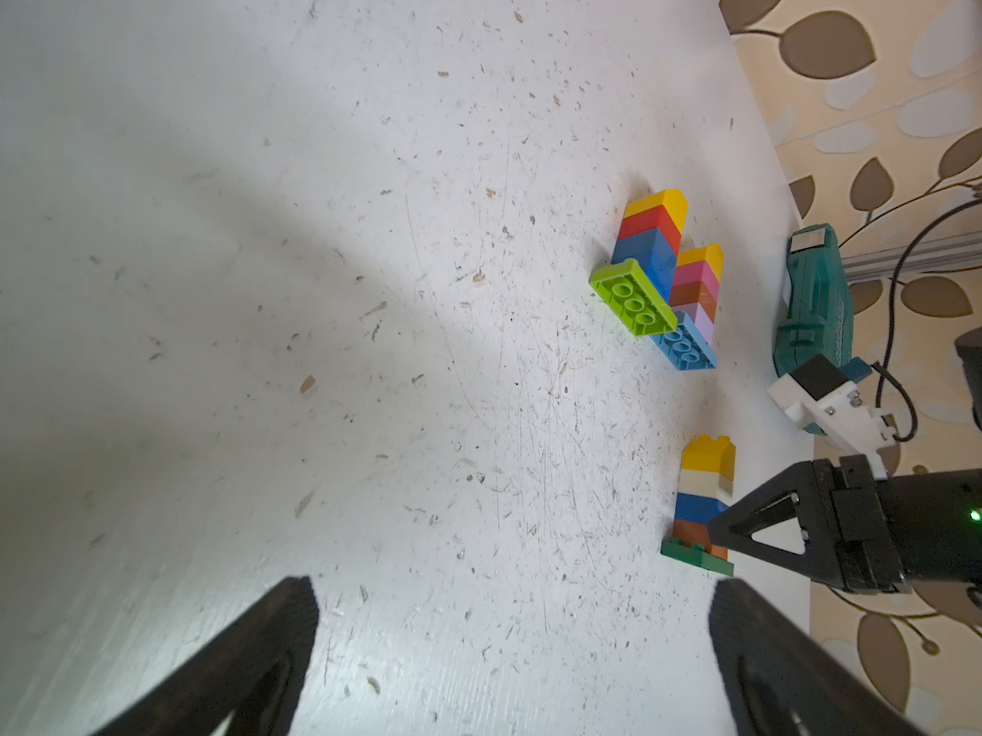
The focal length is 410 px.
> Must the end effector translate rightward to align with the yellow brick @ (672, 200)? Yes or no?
Yes
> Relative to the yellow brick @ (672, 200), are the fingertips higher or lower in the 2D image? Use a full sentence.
In the 2D image, the fingertips appear lower than the yellow brick @ (672, 200).
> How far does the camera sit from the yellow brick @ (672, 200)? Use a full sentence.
The picture puts the yellow brick @ (672, 200) at a depth of 29.0 cm.
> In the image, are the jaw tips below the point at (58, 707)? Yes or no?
No.
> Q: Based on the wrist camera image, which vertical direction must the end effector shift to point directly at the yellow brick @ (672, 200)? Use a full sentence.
To point right at the yellow brick @ (672, 200), the image-frame shift for the gripper is up.
